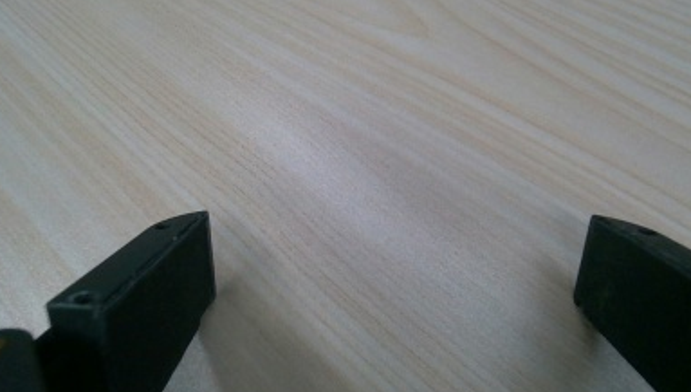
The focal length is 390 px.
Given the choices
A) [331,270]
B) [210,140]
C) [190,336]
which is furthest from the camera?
[210,140]

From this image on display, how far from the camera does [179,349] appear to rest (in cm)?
6.8

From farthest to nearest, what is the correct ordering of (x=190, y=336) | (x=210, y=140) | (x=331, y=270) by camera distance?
1. (x=210, y=140)
2. (x=331, y=270)
3. (x=190, y=336)

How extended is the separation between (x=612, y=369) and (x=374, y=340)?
0.181ft

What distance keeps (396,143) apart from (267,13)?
0.075 metres

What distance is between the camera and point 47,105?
0.425ft

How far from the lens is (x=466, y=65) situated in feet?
0.438

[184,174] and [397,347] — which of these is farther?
[184,174]

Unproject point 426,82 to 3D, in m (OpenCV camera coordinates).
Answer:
(0.027, -0.038, 0.130)

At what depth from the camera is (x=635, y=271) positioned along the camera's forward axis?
6.8 cm

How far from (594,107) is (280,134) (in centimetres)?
10.1

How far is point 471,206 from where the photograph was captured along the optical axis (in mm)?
108

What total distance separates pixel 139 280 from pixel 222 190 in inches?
2.30

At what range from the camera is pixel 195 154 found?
4.69 inches

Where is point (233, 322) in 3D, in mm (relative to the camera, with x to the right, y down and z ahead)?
(-27, 31, 96)

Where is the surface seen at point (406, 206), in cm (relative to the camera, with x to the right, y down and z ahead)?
(1.7, 0.3, 10.9)

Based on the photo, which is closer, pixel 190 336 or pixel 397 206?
pixel 190 336

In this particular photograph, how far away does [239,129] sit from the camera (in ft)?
0.403

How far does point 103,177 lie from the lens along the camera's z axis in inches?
4.57

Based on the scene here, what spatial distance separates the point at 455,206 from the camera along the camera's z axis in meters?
0.109

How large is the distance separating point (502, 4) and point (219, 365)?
155 millimetres

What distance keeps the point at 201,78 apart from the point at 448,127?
0.083 meters
